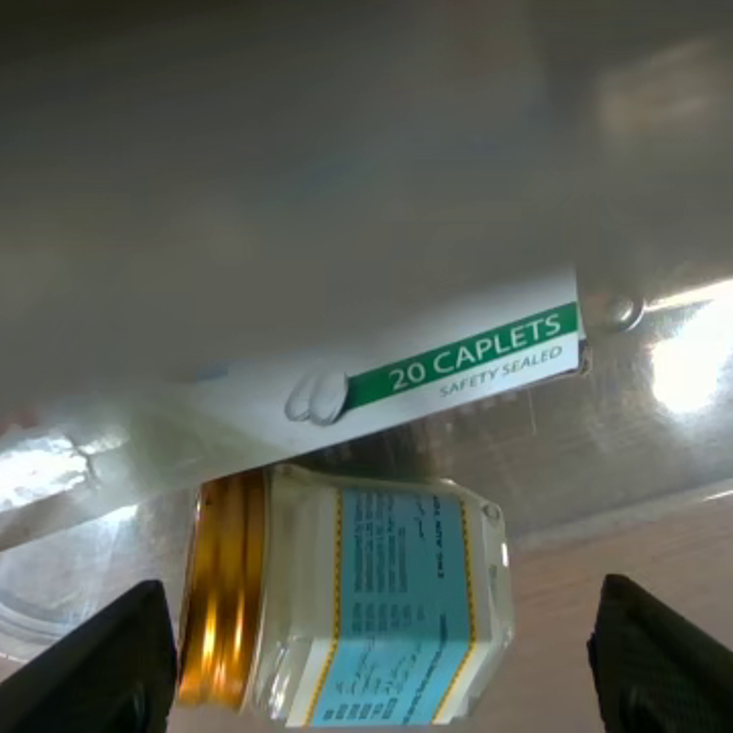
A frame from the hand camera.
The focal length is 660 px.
[request] the 3d offset from hand to the small bottle near [347, 613] in hand frame
[reply] left by 0.006 m, down by 0.004 m and forward by 0.001 m
